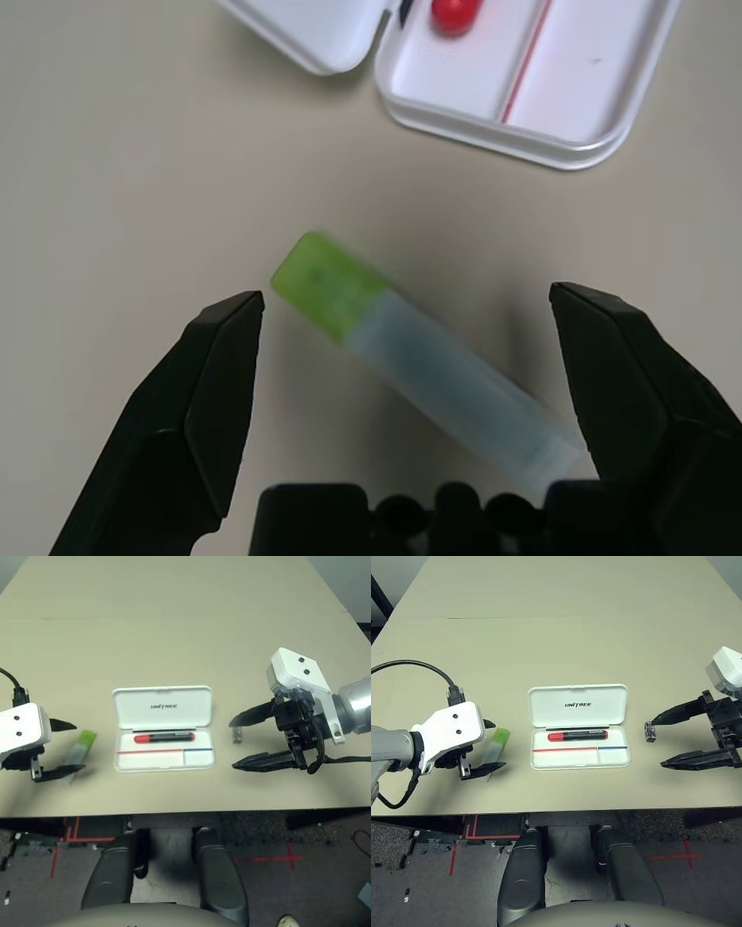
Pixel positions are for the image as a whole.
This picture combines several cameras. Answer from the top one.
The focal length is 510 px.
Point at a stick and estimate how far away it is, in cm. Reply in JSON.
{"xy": [409, 360], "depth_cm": 16.5}
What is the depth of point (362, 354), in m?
0.171
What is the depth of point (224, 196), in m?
0.196
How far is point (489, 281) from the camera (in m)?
0.170
